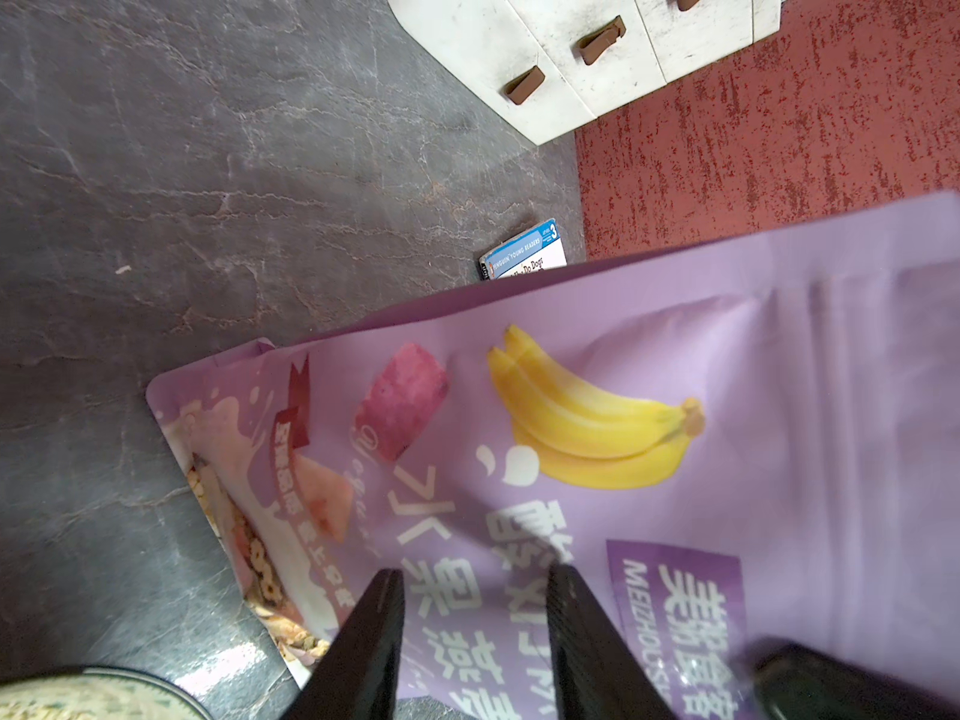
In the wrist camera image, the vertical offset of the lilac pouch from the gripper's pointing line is 4.7 cm up.
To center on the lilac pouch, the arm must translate right.
